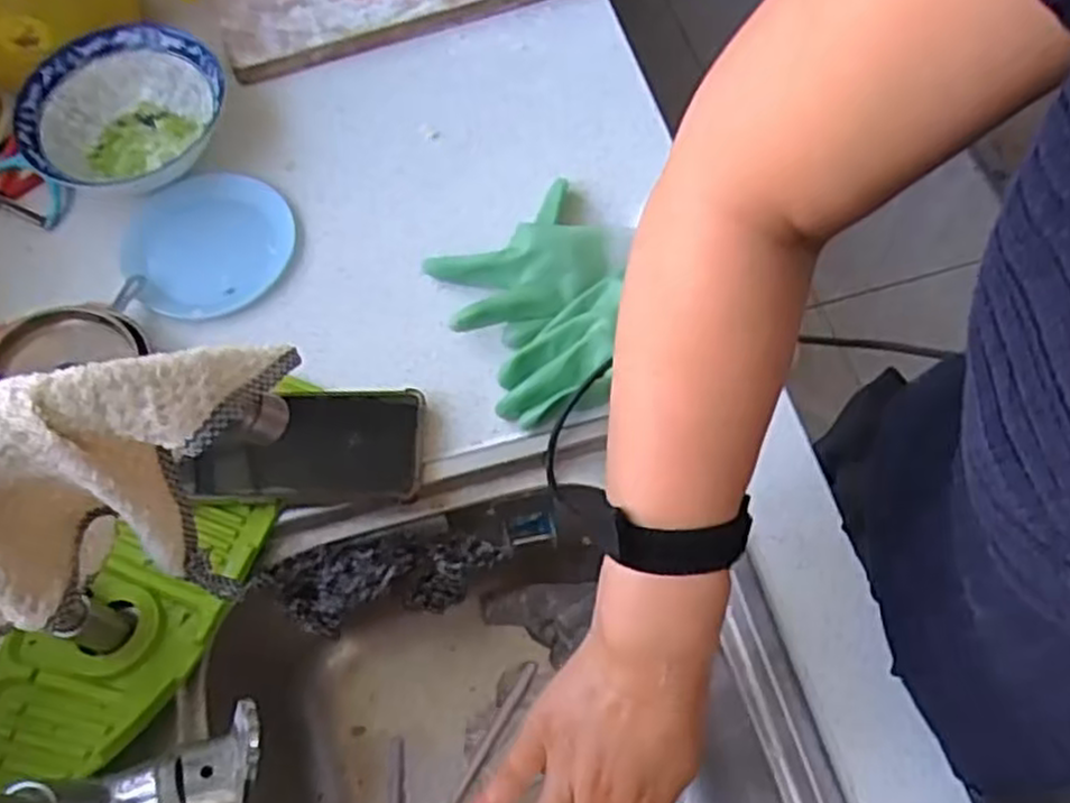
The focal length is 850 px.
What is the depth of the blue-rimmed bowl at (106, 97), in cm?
63.9
